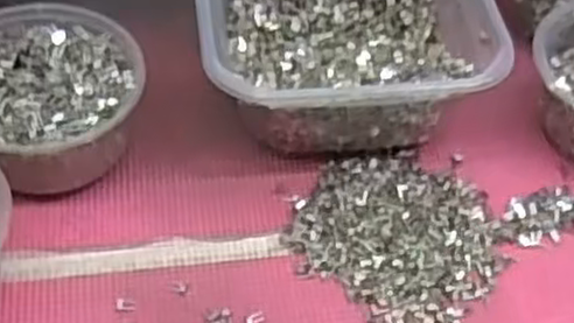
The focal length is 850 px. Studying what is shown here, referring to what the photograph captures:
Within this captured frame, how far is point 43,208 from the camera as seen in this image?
479 mm

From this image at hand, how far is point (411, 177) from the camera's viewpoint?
0.49m

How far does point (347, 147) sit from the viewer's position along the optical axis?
0.51 m

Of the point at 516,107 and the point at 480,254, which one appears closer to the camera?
the point at 480,254

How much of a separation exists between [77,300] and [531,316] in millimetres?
240

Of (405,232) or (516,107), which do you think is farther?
(516,107)

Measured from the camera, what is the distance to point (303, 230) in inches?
18.55

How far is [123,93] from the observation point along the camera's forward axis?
1.537 ft

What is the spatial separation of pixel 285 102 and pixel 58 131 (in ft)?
0.39

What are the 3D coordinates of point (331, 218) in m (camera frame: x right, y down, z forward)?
(0.025, 0.032, 0.473)

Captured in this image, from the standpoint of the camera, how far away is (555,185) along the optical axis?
0.50 metres

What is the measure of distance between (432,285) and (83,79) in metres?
0.22

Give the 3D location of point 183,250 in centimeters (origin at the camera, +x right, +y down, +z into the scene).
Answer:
(-5.6, 4.9, 46.7)

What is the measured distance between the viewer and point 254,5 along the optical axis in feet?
1.85

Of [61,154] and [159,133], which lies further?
[159,133]

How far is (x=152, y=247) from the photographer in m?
0.47

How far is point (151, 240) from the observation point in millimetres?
471

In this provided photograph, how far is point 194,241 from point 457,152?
171 mm

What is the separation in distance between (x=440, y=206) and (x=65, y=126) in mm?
209

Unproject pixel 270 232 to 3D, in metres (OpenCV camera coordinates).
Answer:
(-0.009, 0.040, 0.474)

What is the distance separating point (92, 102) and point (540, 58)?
257mm
